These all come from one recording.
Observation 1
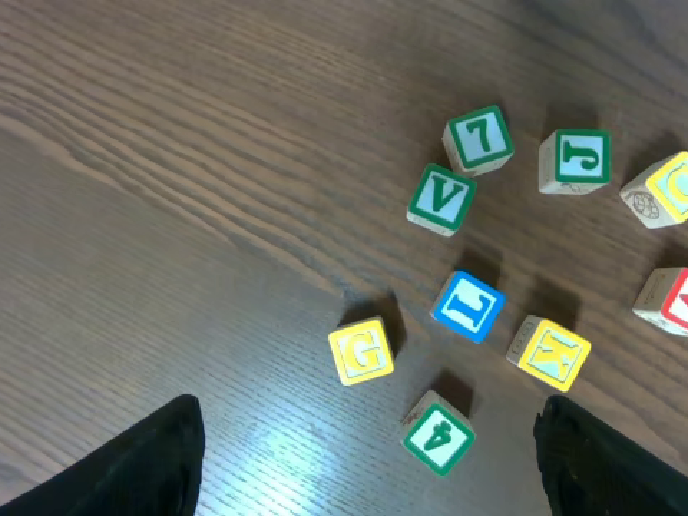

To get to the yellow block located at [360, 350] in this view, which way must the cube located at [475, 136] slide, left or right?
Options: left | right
left
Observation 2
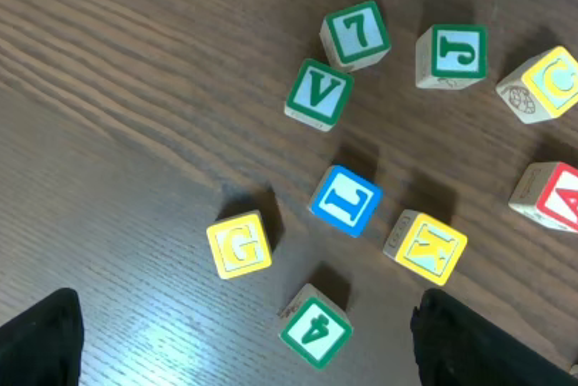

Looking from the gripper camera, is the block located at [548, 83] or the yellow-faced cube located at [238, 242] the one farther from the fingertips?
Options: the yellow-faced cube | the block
the block
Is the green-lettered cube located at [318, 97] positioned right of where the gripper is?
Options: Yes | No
Yes
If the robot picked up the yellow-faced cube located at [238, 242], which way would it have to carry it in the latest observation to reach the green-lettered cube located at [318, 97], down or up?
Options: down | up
up
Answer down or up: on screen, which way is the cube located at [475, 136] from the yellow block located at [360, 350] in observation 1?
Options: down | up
up
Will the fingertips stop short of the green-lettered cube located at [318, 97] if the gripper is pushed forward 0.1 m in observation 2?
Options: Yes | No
Yes
